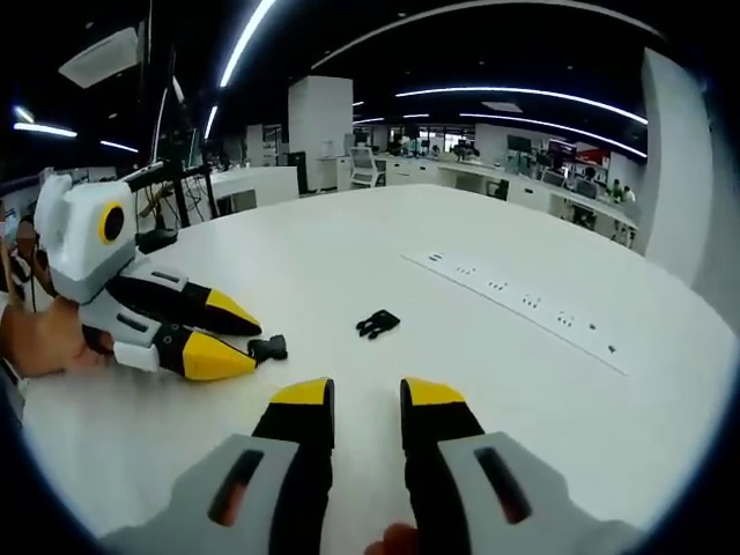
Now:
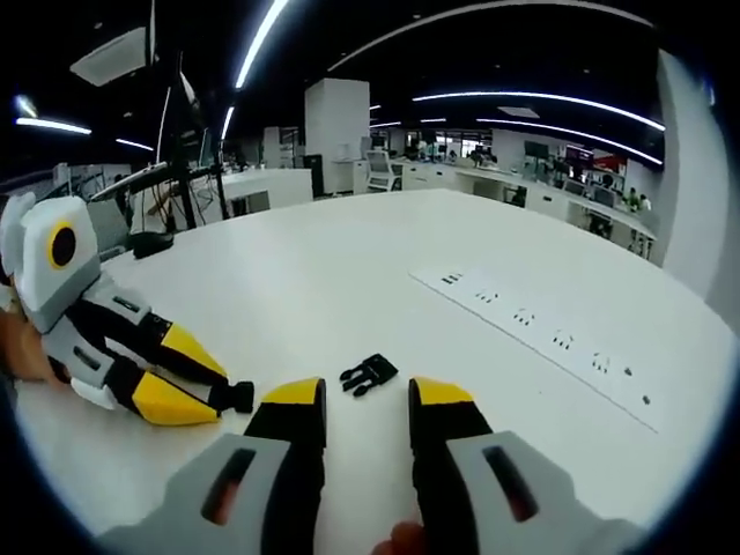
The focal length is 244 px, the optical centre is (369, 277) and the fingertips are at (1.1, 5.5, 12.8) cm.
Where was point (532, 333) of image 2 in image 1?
[509, 297]
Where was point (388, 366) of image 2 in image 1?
[392, 318]
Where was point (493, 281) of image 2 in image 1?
[474, 259]
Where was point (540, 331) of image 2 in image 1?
[516, 295]
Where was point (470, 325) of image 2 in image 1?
[454, 290]
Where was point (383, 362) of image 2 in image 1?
[388, 315]
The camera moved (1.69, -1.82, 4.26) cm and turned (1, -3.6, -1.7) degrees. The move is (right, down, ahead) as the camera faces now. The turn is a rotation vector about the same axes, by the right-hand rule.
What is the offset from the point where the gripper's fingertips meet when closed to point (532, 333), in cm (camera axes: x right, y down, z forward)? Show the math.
In image 1: (509, 297)
Lens distortion: too large to triangulate
Estimated depth ≈ 16.1 cm
Right of the camera ≈ 13.1 cm
Down from the camera ≈ 4.5 cm
From the fingertips = (right, down, depth) − fingertips = (13.1, 4.5, 16.1) − (1.1, 5.5, 12.8) = (12.0, -1.0, 3.3) cm
Would the fingertips close on that exact spot? no
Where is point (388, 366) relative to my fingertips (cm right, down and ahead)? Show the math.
In image 1: (392, 318)
Lens distortion: too large to triangulate
Estimated depth ≈ 14.4 cm
Right of the camera ≈ 1.1 cm
Down from the camera ≈ 5.5 cm
From the fingertips = (right, down, depth) − fingertips = (1.1, 5.5, 14.4) − (1.1, 5.5, 12.8) = (0.0, 0.0, 1.6) cm
Would the fingertips close on that exact spot? no
